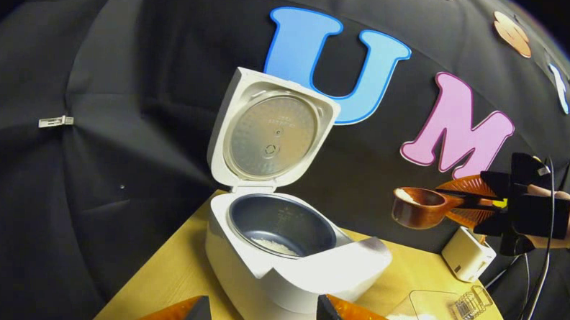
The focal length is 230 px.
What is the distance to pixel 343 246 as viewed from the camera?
0.294 meters

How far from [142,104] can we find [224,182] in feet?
1.230

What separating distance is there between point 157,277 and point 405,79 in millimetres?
708

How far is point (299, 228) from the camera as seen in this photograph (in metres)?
0.482

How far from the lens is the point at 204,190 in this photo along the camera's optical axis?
2.446 feet

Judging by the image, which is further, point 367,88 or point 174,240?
point 367,88

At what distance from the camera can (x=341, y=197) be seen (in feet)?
2.157

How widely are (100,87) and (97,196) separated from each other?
1.155ft

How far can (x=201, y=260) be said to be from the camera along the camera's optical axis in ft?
1.305

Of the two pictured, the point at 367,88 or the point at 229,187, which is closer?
the point at 229,187

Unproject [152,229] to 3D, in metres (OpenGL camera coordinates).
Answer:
(-0.450, -0.255, -0.659)

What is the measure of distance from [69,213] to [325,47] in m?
0.809

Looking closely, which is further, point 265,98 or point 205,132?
point 205,132

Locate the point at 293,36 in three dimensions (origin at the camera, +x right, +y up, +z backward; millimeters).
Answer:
(25, 324, -459)

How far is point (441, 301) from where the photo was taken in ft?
1.254

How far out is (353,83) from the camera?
499 mm

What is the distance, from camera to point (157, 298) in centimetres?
26.0
